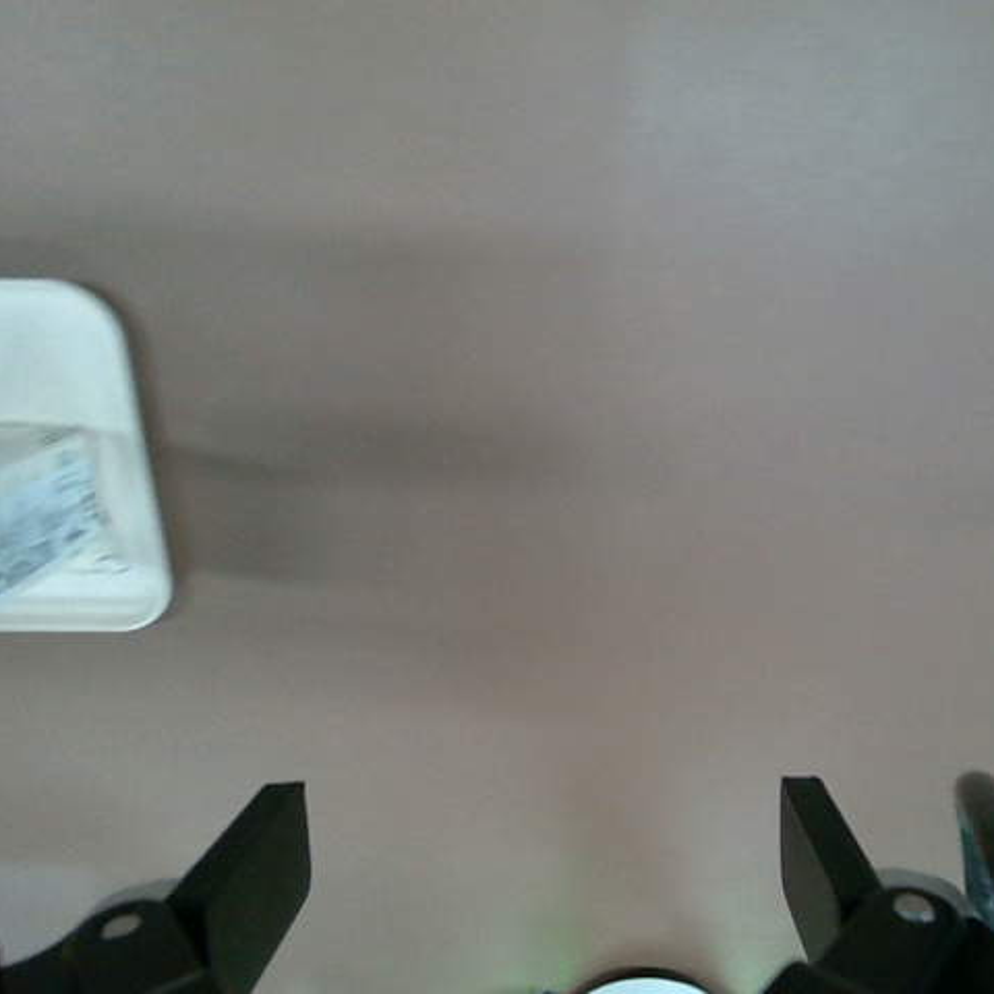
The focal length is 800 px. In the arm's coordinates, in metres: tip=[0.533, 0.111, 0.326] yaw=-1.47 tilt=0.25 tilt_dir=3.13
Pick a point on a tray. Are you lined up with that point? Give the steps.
Tray: at (54, 353)
Going straight down, the gripper lands at: (588, 400)
Gap right in the image ~ -0.300 m
Gap up in the image ~ 0.034 m
Image right, in the arm's axes = (cos(yaw), sin(yaw)) = (cos(-1.47), sin(-1.47)) = (0.101, -0.995)
Image up, in the arm's axes = (-sin(yaw), cos(yaw)) = (0.995, 0.101)
Move = gap right * image right + gap up * image up = -0.300 * (0.101, -0.995) + 0.034 * (0.995, 0.101) = (0.004, 0.302) m
Goal = tip + move = (0.533, 0.111) + (0.004, 0.302) = (0.537, 0.413) m
Distance to move = sqrt(0.004**2 + 0.302**2) = 0.302 m
Lined up (within 0.02 m)? 0.302 >= 0.02, so no
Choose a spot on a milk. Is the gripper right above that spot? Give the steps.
Milk: at (3, 539)
Going straight down, the gripper lands at: (588, 400)
Gap right in the image ~ -0.295 m
Gap up in the image ~ -0.046 m
Image right, in the arm's axes = (cos(yaw), sin(yaw)) = (cos(-1.47), sin(-1.47)) = (0.101, -0.995)
Image up, in the arm's axes = (-sin(yaw), cos(yaw)) = (0.995, 0.101)
Move = gap right * image right + gap up * image up = -0.295 * (0.101, -0.995) + (-0.046) * (0.995, 0.101) = (-0.076, 0.289) m
Goal = tip + move = (0.533, 0.111) + (-0.076, 0.289) = (0.457, 0.400) m
Distance to move = sqrt((-0.076)**2 + 0.289**2) = 0.299 m
Lined up (within 0.02 m)? 0.299 >= 0.02, so no
